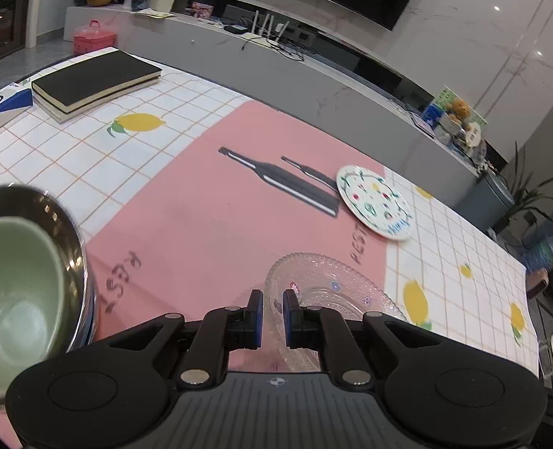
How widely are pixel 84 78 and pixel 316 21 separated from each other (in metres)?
1.408

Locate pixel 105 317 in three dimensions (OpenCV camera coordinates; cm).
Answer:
(-13.2, 7.1, 17.3)

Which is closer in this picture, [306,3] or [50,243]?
[50,243]

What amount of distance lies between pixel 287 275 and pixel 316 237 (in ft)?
0.426

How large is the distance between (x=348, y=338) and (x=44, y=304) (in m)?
0.128

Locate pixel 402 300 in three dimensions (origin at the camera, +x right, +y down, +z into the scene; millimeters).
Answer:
(153, 92, 300)

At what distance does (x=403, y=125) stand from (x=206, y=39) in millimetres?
1165

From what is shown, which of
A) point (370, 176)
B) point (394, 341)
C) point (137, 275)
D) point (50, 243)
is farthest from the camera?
point (370, 176)

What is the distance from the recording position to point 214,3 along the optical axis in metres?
1.285

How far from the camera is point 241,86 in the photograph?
4.514ft

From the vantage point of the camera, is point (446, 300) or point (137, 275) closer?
point (137, 275)

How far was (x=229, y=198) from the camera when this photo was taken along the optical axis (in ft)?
0.985

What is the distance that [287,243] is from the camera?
29.0cm

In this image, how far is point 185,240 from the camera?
9.67 inches

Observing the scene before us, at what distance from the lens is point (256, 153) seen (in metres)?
0.373

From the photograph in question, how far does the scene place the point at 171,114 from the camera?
0.365m

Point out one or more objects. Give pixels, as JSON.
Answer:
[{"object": "green bowl", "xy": [17, 291]}]

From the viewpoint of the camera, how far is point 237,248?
0.861ft
